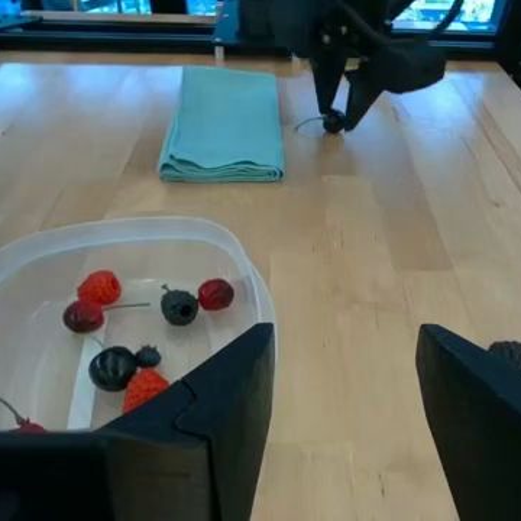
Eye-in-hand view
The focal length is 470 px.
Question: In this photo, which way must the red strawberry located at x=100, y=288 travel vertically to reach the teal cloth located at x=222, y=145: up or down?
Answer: Up.

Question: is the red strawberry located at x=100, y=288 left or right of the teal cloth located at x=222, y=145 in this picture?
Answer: Left.

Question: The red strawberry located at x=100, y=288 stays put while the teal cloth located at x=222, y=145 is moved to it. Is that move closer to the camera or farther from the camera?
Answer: Closer.

